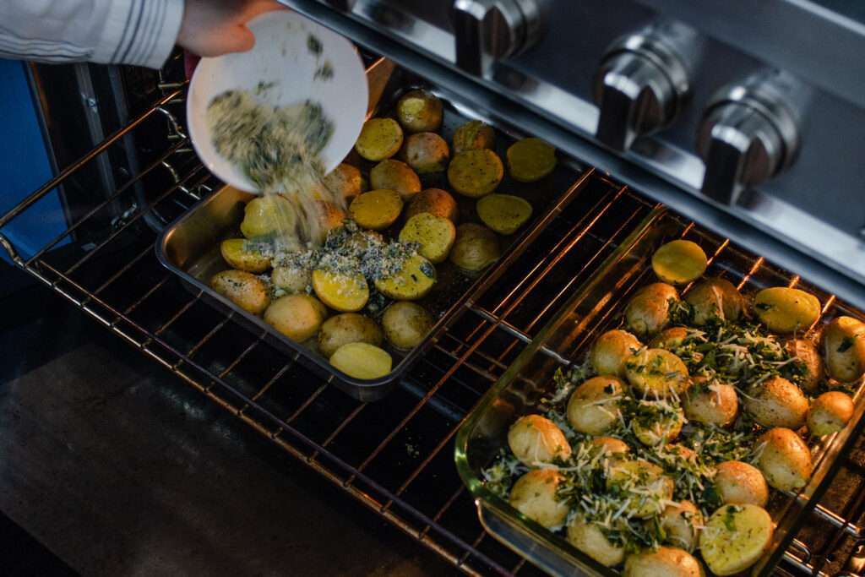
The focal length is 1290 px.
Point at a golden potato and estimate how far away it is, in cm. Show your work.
Pixel: (348, 332)
Opposite edges: (318, 337), (380, 327)
Apparent span = √((380 − 318)² + (337 − 327)²) = 63 px
Actual span ≈ 4.8 cm
Distance = focal length × actual span ÷ apparent span = 1290 × 4.8 ÷ 63 = 98.3 cm
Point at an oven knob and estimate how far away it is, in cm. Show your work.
Pixel: (749, 133)
Opposite edges: (709, 197), (786, 73)
Apparent span = √((786 − 709)² + (197 − 73)²) = 146 px
Actual span ≈ 6.8 cm
Distance = focal length × actual span ÷ apparent span = 1290 × 6.8 ÷ 146 = 60.1 cm
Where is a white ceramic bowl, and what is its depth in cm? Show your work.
Pixel: (286, 88)
Opposite edges: (187, 109), (362, 64)
Apparent span = √((362 − 187)² + (109 − 64)²) = 181 px
Actual span ≈ 12.5 cm
Distance = focal length × actual span ÷ apparent span = 1290 × 12.5 ÷ 181 = 89.1 cm
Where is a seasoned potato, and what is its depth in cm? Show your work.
Pixel: (786, 309)
Opposite edges: (754, 305), (819, 313)
Apparent span = √((819 − 754)² + (313 − 305)²) = 65 px
Actual span ≈ 4.7 cm
Distance = focal length × actual span ÷ apparent span = 1290 × 4.7 ÷ 65 = 93.3 cm
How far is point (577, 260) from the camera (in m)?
1.056
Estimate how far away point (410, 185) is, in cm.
108.1
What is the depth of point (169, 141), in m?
1.049
